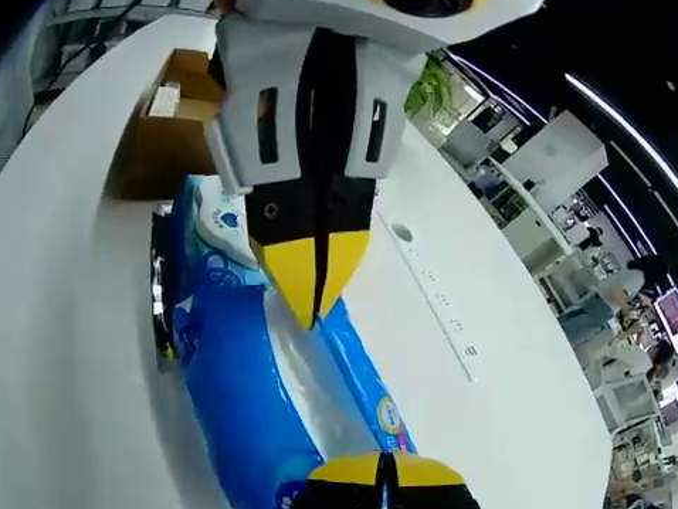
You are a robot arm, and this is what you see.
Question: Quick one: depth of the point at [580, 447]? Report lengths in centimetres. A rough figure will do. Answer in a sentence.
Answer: Seen from the camera, the point at [580, 447] lies at a depth of 36 centimetres.

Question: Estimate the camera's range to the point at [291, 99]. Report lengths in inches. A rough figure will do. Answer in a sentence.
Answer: Along the camera's viewing axis, the point at [291, 99] is 4 inches out.

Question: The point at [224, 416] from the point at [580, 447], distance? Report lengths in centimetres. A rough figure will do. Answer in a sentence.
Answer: A straight line from the point at [224, 416] to the point at [580, 447] would be 67 centimetres long.

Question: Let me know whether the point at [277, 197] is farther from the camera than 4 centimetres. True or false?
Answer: True

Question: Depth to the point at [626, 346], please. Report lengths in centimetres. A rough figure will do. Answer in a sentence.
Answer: The z-distance from the camera to the point at [626, 346] is 142 centimetres.

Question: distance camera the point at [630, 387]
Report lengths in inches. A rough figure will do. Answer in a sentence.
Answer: The point at [630, 387] appears at a camera distance of 44 inches.

